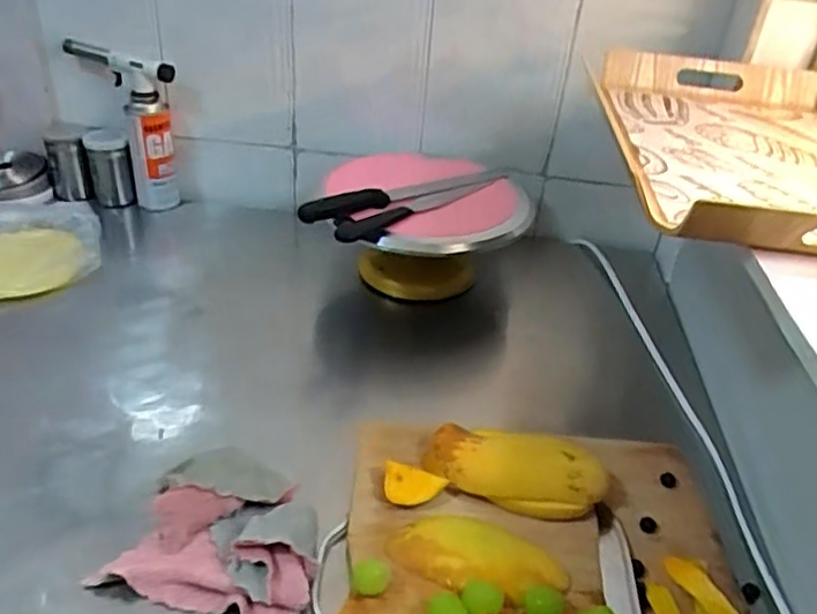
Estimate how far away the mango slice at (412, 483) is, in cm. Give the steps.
Endpoints: (384, 466), (449, 483)
Real size ≈ 6.2 cm
Size in the image = √((449 - 384)² + (483 - 466)²) = 67 px
Focal length ≈ 690 px
Distance from the camera = focal length · real size / size in the image = 690 · 6.2 / 67 = 63.9 cm
